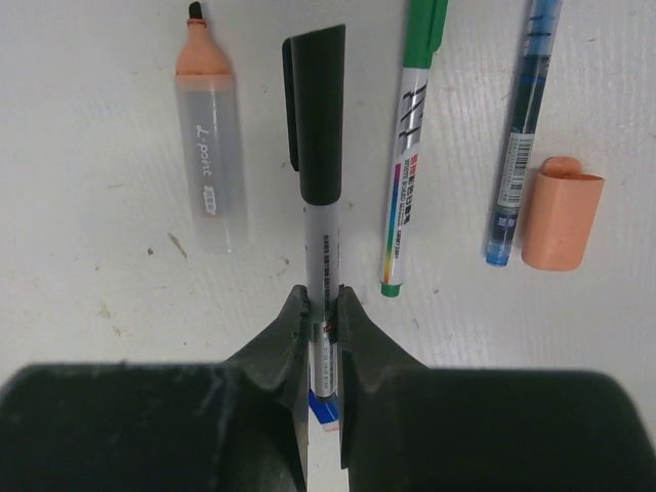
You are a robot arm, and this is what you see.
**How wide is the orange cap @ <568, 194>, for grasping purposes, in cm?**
2.3 cm

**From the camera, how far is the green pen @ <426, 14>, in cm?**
14.2 cm

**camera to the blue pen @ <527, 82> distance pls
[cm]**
14.8 cm

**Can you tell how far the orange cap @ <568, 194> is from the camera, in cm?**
15.2 cm

